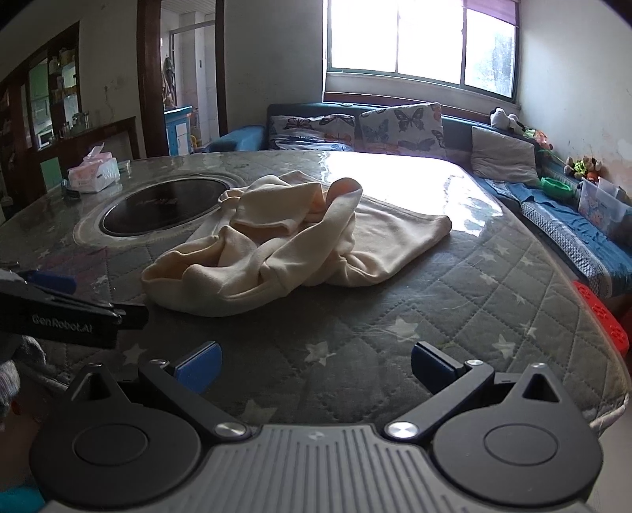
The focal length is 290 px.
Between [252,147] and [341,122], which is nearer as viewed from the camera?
[252,147]

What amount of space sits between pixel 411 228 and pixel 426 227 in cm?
1.9

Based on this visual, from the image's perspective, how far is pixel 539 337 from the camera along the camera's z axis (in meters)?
0.20

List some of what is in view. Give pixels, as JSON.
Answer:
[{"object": "red stool", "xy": [600, 316]}]

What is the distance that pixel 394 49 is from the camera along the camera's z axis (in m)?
2.18

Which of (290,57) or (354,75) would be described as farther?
(354,75)

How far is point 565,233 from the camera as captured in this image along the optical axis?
42.57 inches

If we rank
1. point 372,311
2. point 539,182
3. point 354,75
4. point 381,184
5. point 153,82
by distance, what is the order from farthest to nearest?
1. point 354,75
2. point 153,82
3. point 539,182
4. point 381,184
5. point 372,311

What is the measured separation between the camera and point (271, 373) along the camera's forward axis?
183mm

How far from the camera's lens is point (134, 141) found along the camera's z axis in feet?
6.90

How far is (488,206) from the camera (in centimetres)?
43.5

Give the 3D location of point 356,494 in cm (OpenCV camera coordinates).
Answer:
(0.7, 3.9, 4.1)

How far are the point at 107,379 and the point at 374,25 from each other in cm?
319.9

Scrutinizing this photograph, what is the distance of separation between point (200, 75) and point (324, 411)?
480.4 centimetres

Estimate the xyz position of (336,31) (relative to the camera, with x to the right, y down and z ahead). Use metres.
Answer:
(0.192, -2.363, 2.128)

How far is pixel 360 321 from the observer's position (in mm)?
222

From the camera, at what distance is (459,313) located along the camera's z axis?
227mm

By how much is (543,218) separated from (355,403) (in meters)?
1.66
